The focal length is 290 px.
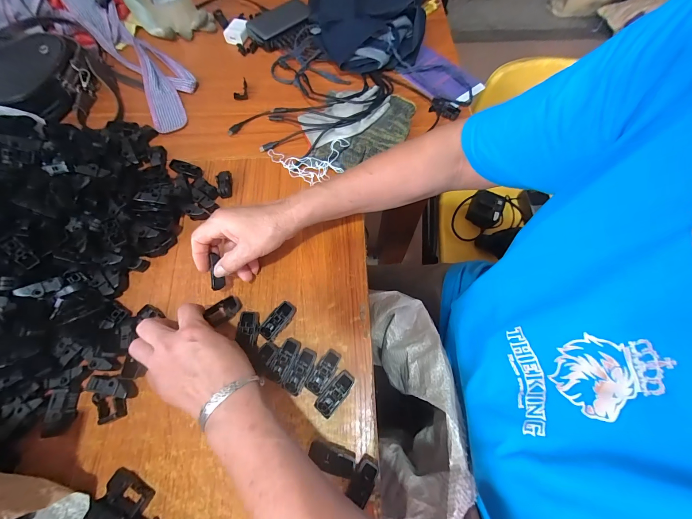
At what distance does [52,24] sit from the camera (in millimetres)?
566

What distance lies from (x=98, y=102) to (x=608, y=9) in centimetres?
251.2

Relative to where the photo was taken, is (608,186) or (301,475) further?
(301,475)

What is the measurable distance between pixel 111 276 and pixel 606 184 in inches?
20.91

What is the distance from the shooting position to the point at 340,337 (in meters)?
0.371

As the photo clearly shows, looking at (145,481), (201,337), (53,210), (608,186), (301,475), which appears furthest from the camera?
(53,210)

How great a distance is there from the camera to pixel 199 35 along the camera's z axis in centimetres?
59.7

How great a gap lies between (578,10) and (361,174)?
2.469 metres

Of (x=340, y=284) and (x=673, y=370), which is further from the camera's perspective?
(x=340, y=284)

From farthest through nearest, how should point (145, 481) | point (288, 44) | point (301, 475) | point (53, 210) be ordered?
1. point (288, 44)
2. point (53, 210)
3. point (145, 481)
4. point (301, 475)

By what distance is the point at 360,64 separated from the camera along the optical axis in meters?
0.539

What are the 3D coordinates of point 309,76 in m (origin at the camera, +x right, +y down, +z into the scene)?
(-0.069, -0.346, 0.557)

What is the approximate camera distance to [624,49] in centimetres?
19.9

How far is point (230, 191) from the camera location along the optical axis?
0.447 metres

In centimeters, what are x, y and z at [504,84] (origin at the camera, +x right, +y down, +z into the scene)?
(32.6, -36.0, 60.4)

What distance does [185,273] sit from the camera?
0.408m

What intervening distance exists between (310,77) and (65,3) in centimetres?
49.4

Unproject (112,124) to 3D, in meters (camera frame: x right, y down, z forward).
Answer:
(-0.384, -0.223, 0.484)

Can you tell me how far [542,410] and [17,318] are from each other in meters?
0.546

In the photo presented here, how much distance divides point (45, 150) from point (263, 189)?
0.284 meters

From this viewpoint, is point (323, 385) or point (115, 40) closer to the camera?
point (323, 385)

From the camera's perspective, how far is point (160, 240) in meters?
0.400

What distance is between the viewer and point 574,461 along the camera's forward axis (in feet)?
0.654
